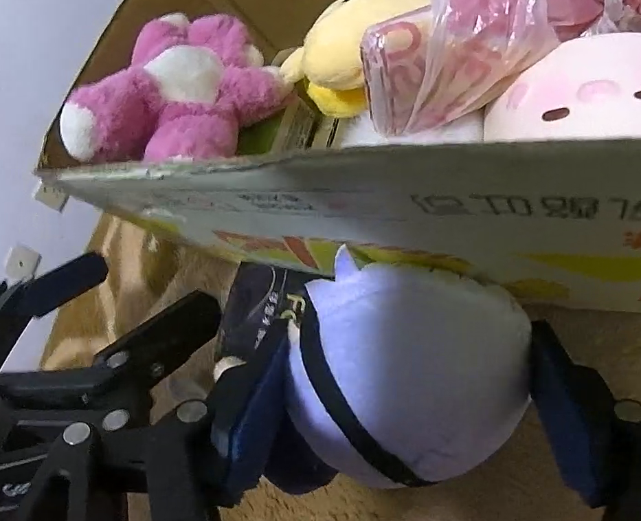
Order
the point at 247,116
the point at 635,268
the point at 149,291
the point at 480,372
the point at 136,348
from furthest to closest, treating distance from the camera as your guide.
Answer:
1. the point at 149,291
2. the point at 247,116
3. the point at 136,348
4. the point at 480,372
5. the point at 635,268

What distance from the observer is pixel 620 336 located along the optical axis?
0.375 feet

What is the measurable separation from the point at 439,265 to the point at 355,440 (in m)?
0.05

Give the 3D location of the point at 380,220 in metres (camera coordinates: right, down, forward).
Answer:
(0.011, -0.007, 0.073)

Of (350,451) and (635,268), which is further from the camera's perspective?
(350,451)

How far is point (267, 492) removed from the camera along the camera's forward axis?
0.543ft

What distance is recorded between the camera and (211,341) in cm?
20.9

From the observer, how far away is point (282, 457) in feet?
0.37

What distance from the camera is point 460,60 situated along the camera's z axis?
9.7cm

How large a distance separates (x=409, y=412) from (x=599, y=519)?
0.09 m

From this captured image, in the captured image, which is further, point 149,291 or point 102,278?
point 149,291

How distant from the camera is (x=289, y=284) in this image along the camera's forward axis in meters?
0.17

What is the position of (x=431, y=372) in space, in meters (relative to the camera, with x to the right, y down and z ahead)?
(0.024, 0.026, 0.091)

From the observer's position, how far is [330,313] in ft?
0.33

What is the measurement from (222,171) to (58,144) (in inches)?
5.49

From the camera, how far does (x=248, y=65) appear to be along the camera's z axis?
6.75 inches

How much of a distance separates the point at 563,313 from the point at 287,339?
0.09m
